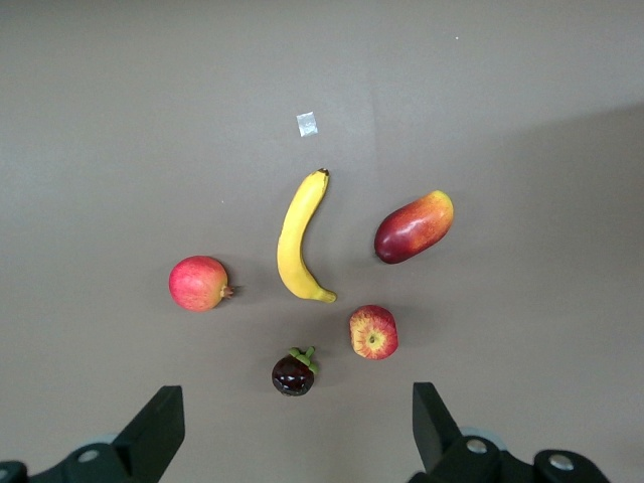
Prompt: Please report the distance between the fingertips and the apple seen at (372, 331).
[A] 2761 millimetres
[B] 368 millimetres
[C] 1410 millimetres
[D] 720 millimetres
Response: B

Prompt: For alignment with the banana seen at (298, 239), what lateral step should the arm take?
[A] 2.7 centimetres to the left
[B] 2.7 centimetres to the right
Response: A

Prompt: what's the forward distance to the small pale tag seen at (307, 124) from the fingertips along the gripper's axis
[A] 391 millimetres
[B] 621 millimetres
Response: A

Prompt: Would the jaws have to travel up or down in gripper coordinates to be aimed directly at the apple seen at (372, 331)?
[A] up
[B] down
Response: B

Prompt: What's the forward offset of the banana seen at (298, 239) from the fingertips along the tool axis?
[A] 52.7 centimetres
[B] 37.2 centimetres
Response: B

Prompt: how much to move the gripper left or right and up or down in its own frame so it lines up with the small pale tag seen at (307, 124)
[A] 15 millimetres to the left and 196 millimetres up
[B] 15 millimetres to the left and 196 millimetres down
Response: A

